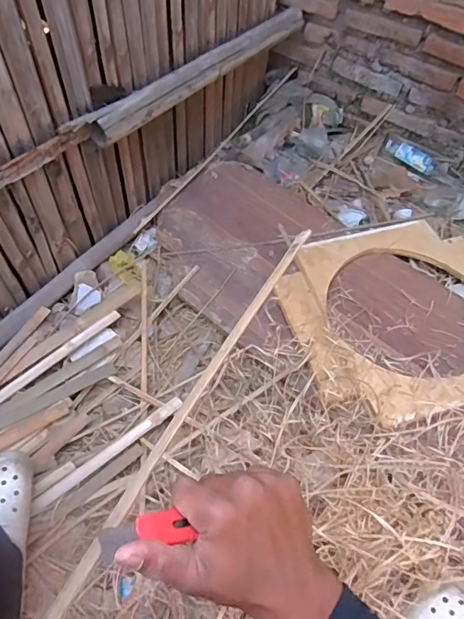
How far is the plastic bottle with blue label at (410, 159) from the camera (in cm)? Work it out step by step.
Endpoints: (386, 142), (434, 169)
Actual size: about 15.2 cm
Size in pixels = sqrt((434 - 386)^2 + (169 - 142)^2) = 55 px
Focal length: about 470 px
Distance = focal length * actual size / size in pixels = 470 * 15.2 / 55 = 129.9 cm
